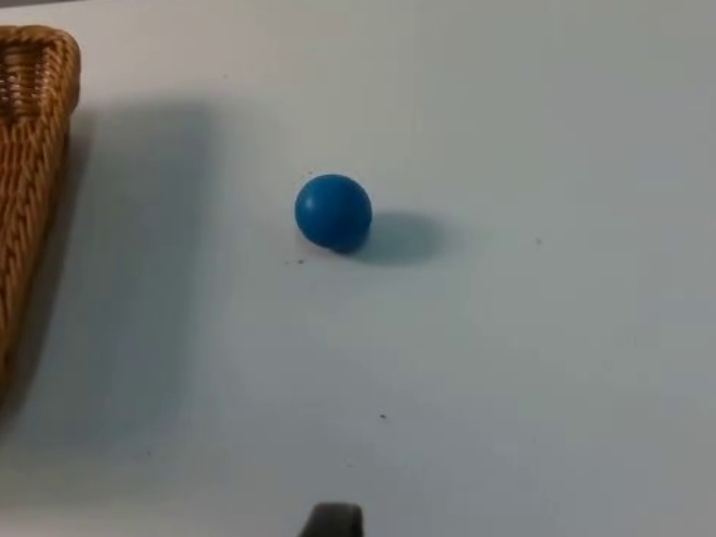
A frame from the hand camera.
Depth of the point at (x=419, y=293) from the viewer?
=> 50.0 centimetres
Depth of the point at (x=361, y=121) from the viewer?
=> 60.9 centimetres
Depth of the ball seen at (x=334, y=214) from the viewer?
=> 50.4 centimetres
